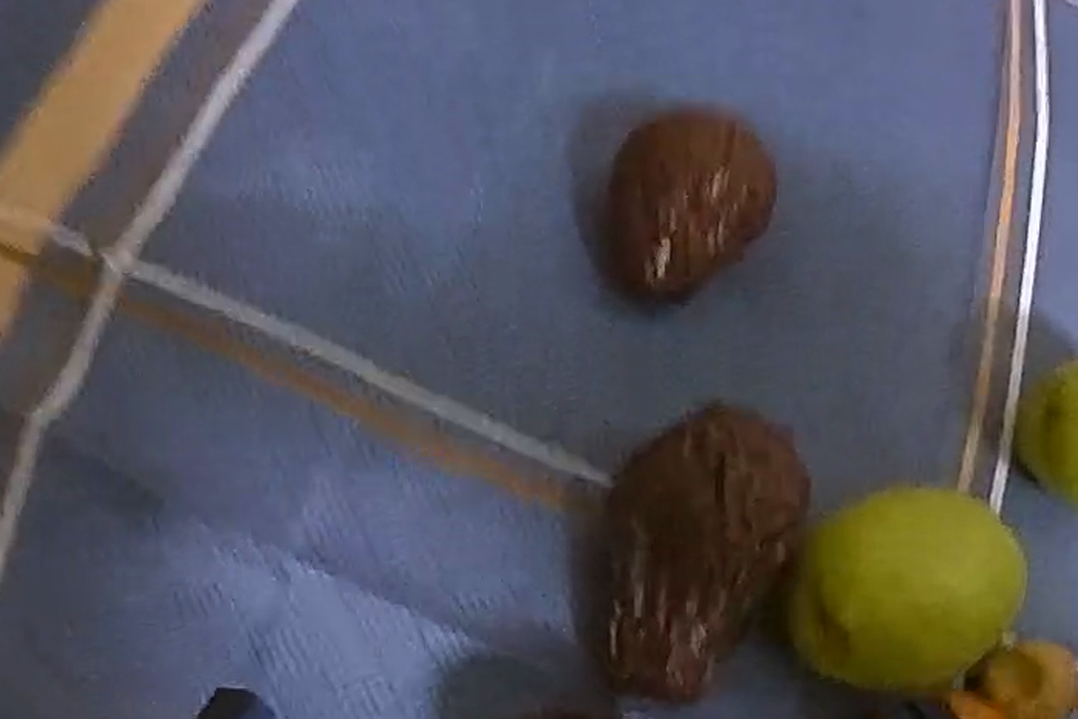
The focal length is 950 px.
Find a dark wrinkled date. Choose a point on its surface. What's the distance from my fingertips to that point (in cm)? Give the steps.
Where the fingertips would meet: pixel (568, 689), depth ≈ 13.1 cm
Dark wrinkled date: pixel (690, 182), depth ≈ 18.6 cm
Ahead = object depth - fingertip depth = 18.6 - 13.1 = 5.5 cm
Right of the fingertips ≈ 2.5 cm
Down from the fingertips ≈ -8.7 cm
Total distance = √(ahead² + right² + down²) = √(5.5² + 2.5² + (-8.7)²) = 10.6 cm
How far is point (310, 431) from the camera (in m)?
0.181
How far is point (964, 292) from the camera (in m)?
0.220
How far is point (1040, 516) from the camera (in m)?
0.207
